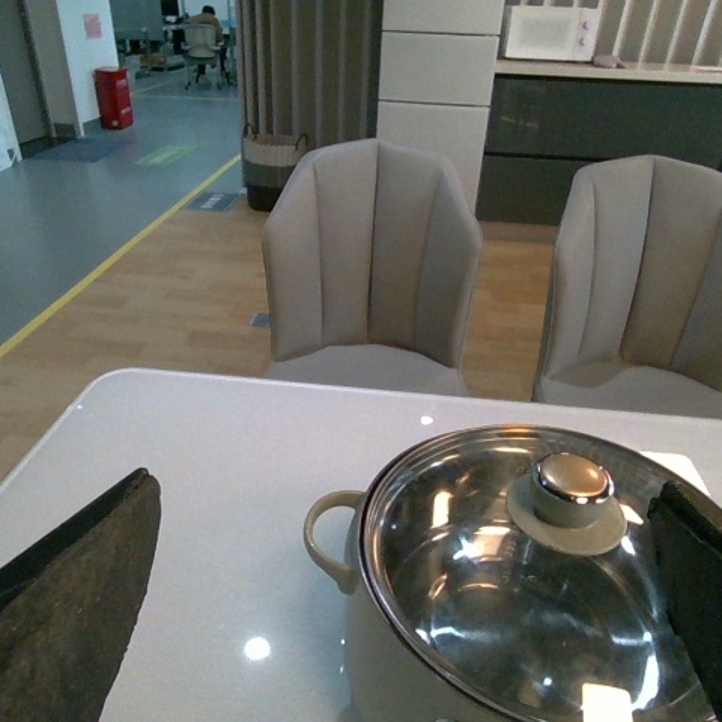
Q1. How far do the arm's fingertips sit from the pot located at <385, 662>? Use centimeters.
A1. ~28.0cm.

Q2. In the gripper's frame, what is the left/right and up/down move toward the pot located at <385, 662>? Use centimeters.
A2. 1.3cm to the right and 24.5cm down.

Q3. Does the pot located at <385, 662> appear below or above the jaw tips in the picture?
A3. Below.

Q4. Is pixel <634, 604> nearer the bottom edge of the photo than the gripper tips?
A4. Yes.

